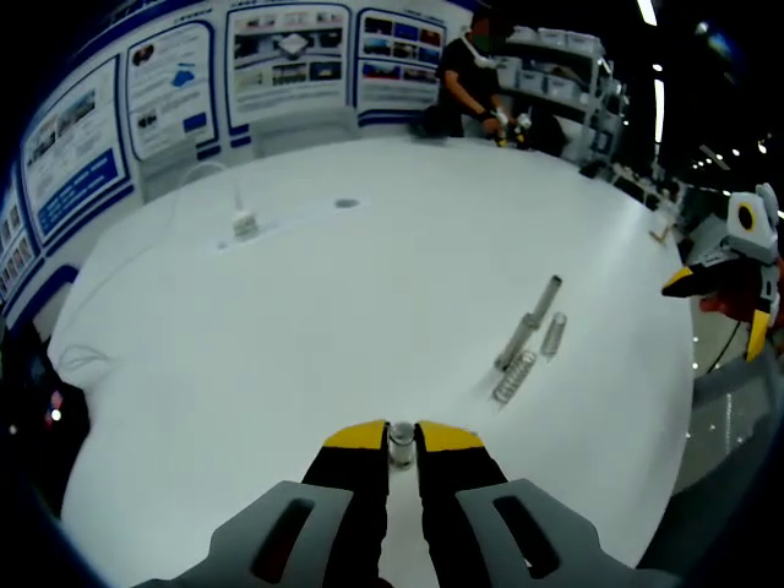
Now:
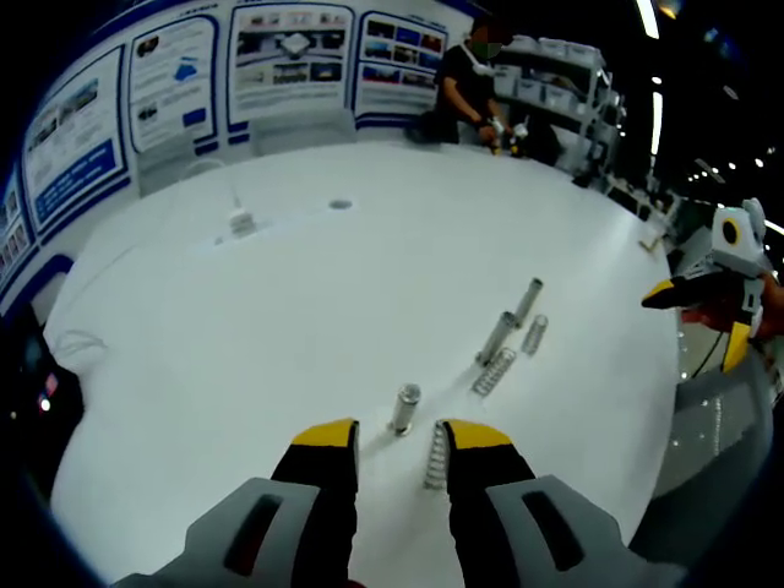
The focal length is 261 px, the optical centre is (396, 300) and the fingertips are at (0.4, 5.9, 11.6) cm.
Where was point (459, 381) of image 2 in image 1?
[479, 388]
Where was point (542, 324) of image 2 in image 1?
[560, 322]
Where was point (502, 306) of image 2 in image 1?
[519, 306]
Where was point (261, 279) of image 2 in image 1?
[267, 284]
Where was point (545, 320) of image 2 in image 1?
[564, 318]
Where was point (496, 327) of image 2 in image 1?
[517, 330]
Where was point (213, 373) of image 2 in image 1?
[221, 382]
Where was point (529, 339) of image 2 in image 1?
[549, 340]
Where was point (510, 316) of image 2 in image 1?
[530, 317]
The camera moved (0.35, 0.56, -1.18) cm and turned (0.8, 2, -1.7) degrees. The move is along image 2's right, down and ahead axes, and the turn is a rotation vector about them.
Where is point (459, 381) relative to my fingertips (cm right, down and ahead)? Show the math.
In image 1: (479, 388)
Lens distortion: too large to triangulate
Estimated depth ~ 20.1 cm
Right of the camera ~ 5.2 cm
Down from the camera ~ 6.7 cm
From the fingertips = (right, down, depth) - fingertips = (5.2, 6.7, 20.1) - (0.4, 5.9, 11.6) = (4.8, 0.8, 8.5) cm
Between the fingers? no
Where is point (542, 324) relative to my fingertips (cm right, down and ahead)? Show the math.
In image 1: (560, 322)
Lens distortion: too large to triangulate
Estimated depth ~ 24.2 cm
Right of the camera ~ 15.3 cm
Down from the camera ~ 2.5 cm
From the fingertips = (right, down, depth) - fingertips = (15.3, 2.5, 24.2) - (0.4, 5.9, 11.6) = (14.9, -3.4, 12.6) cm
Between the fingers? no
